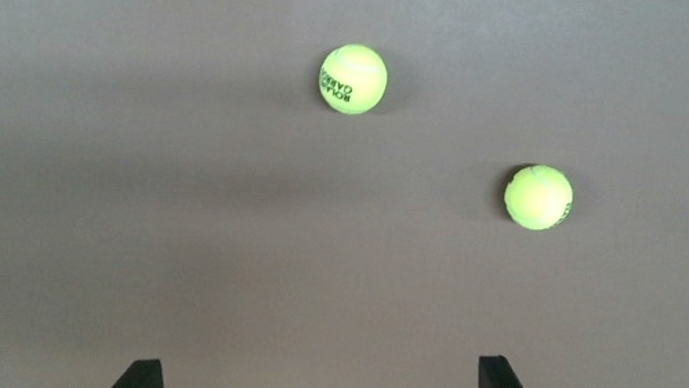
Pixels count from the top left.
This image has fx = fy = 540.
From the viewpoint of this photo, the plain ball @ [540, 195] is 54 centimetres away.
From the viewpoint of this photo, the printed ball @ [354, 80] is 51 centimetres away.
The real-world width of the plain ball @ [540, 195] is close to 7 centimetres.
